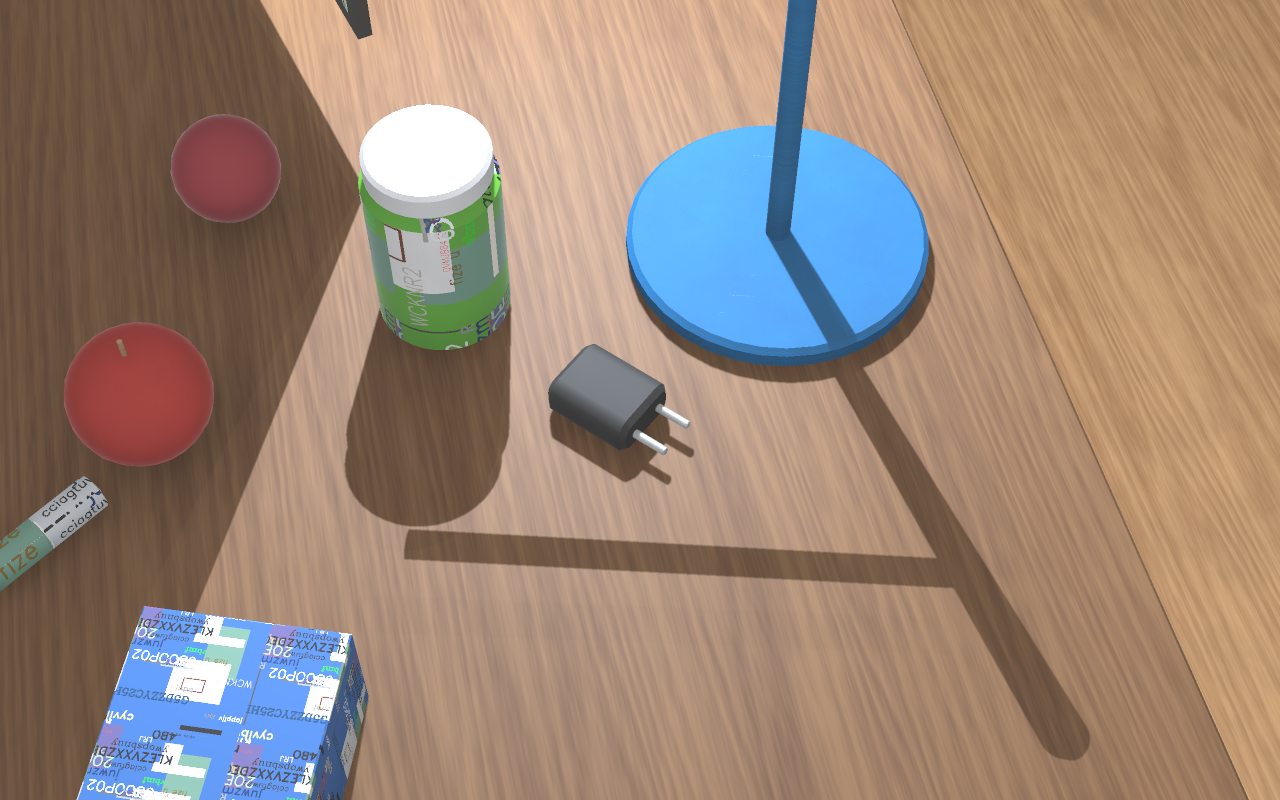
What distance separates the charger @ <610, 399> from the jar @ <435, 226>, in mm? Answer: 120 mm
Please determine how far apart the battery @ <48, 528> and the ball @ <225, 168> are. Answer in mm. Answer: 207 mm
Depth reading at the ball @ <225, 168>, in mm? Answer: 909 mm
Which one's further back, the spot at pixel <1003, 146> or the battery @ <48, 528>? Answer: The spot at pixel <1003, 146>
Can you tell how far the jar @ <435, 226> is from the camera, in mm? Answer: 823 mm
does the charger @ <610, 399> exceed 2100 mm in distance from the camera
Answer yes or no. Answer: No
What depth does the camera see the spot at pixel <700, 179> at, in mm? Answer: 954 mm
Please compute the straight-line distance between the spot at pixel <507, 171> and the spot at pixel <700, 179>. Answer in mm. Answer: 108 mm
